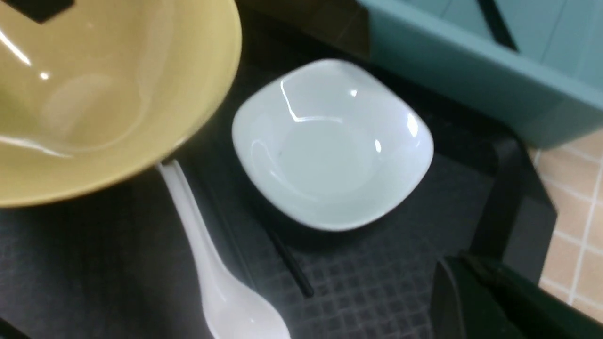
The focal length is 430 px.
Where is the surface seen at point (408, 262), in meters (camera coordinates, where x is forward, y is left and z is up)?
(0.292, -0.067, -0.059)

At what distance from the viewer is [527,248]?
277 millimetres

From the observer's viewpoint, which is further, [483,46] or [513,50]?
[513,50]

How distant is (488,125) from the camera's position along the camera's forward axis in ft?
1.116

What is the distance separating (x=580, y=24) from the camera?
402 mm

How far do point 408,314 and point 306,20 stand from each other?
266 millimetres

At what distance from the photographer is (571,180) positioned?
339 mm

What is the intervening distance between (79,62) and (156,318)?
188 mm

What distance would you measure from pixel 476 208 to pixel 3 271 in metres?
0.326

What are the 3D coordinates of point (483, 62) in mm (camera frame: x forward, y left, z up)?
(280, -113, 75)

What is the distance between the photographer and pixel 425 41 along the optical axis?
0.293m

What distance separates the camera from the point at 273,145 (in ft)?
0.990

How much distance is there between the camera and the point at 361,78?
12.88 inches

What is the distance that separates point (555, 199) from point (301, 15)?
26.1 centimetres

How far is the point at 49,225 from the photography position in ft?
0.955

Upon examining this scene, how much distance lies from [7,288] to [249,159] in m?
0.173

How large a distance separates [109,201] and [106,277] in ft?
0.177

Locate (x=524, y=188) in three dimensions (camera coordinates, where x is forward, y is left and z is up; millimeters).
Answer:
(300, -149, -8)

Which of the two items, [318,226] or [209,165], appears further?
[209,165]

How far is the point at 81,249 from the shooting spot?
0.285m
